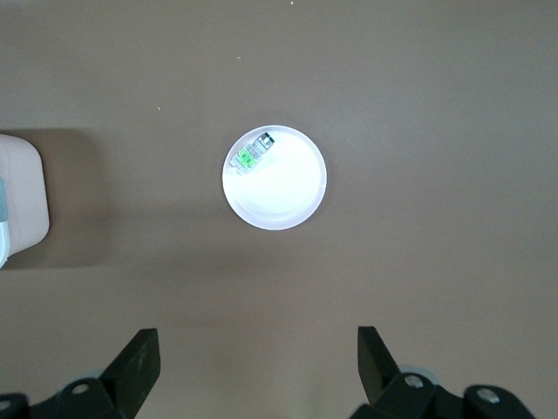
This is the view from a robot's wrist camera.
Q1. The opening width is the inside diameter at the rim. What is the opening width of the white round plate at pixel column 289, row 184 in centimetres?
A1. 17 centimeters

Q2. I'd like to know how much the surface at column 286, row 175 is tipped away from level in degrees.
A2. 1°

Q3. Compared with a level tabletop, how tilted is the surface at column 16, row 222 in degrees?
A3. 79°

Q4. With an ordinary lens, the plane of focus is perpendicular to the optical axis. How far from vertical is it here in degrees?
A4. 82°

